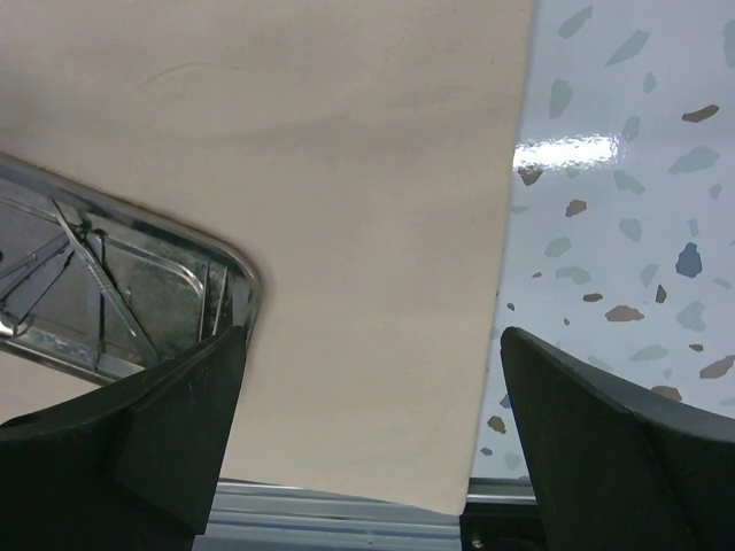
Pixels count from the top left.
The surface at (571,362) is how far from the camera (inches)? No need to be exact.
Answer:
4 inches
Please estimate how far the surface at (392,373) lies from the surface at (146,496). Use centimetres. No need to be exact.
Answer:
23 centimetres
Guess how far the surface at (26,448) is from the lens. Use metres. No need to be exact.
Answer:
0.06 metres
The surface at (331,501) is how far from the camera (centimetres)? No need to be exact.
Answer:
40 centimetres
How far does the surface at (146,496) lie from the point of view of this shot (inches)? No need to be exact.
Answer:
3 inches
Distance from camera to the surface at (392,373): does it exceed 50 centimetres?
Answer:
Nope
